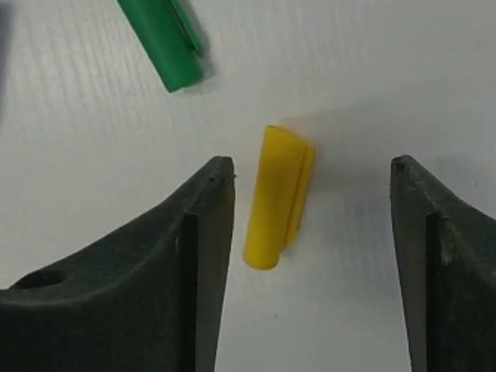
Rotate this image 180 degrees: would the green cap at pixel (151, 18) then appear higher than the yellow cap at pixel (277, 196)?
No.
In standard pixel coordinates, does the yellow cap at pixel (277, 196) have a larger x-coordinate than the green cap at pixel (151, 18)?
Yes.
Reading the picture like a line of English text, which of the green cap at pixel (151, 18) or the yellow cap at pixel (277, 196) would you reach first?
The green cap.
